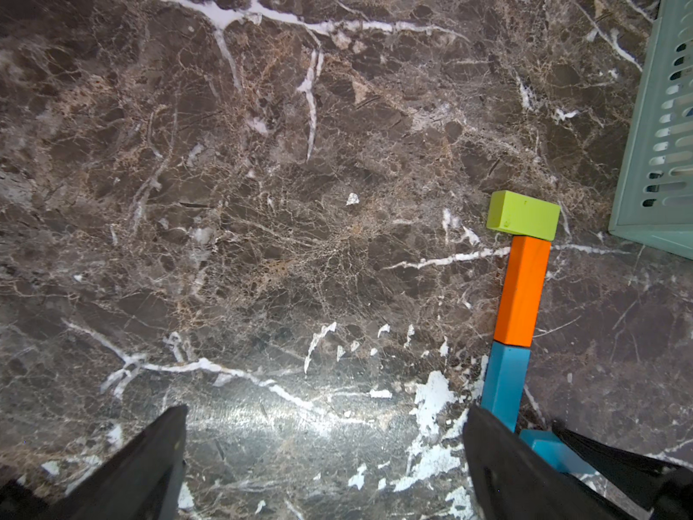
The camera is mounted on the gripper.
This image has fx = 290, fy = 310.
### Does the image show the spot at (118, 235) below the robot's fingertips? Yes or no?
No.

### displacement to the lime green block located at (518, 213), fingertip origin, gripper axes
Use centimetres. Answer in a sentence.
The fingertips will meet the lime green block located at (518, 213) after a gripper-frame move of 16.3 centimeters right, 1.0 centimeters up and 17.4 centimeters forward.

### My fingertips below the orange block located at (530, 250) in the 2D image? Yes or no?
Yes.

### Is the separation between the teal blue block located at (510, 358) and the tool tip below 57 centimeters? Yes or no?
Yes.

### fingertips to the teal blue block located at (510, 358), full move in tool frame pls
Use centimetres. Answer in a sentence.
Measured from the fingertips in gripper coordinates, the teal blue block located at (510, 358) lies 16.2 centimeters right, 10.0 centimeters down and 12.9 centimeters forward.

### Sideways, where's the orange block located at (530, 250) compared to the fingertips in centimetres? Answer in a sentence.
The off-center distance of the orange block located at (530, 250) from the gripper centerline is 17.7 centimeters right.

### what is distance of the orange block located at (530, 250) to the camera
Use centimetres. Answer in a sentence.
From where the picture was taken, the orange block located at (530, 250) is about 25.2 centimeters away.

